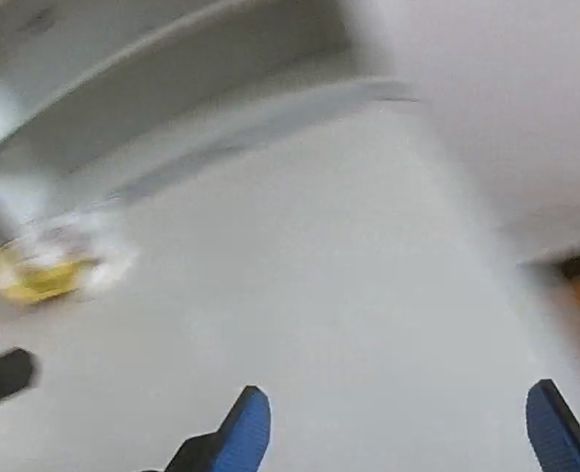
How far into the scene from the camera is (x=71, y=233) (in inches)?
14.04

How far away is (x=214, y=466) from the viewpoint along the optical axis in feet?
0.273

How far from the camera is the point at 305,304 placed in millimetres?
237

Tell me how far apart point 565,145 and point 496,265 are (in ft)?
2.067

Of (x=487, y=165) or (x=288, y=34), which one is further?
(x=487, y=165)

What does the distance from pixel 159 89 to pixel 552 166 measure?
2.157ft

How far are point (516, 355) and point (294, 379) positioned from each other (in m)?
0.101

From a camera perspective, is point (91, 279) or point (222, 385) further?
point (91, 279)

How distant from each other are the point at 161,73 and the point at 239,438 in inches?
21.99

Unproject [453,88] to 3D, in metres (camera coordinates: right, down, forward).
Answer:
(0.234, -0.227, 0.625)

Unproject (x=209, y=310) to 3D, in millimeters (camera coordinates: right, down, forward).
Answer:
(-49, 43, 266)

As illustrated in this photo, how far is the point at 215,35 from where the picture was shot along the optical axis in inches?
21.18

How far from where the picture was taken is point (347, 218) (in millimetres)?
276

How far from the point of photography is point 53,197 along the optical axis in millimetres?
587

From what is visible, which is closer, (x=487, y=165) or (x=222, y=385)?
(x=222, y=385)

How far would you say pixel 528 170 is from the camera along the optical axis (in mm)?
711

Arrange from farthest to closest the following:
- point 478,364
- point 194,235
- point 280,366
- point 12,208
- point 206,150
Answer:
1. point 12,208
2. point 206,150
3. point 194,235
4. point 280,366
5. point 478,364

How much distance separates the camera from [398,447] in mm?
158

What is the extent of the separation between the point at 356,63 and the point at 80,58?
0.369m

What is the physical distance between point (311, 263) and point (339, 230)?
0.090 feet

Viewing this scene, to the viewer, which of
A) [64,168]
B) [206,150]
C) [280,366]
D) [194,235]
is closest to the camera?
[280,366]

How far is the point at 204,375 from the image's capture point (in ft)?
0.753

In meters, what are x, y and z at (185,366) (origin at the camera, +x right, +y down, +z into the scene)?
(-0.060, 0.070, 0.240)
